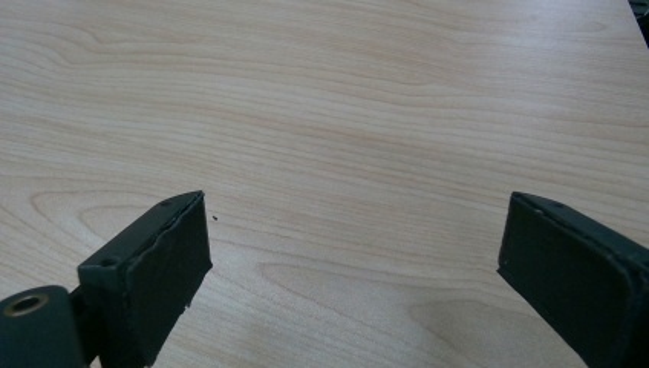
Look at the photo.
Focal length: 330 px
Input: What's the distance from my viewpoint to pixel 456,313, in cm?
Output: The distance between the lens and pixel 456,313 is 12.0 cm.
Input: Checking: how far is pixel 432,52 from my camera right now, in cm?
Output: The depth of pixel 432,52 is 20.9 cm.
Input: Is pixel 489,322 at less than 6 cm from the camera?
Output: no
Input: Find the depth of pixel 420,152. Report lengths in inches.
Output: The range from the camera to pixel 420,152 is 6.4 in.
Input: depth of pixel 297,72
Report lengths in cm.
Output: Pixel 297,72 has a depth from the camera of 20.2 cm.
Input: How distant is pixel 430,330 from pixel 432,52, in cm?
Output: In the real scene, pixel 432,52 and pixel 430,330 are separated by 16.6 cm, point to point.
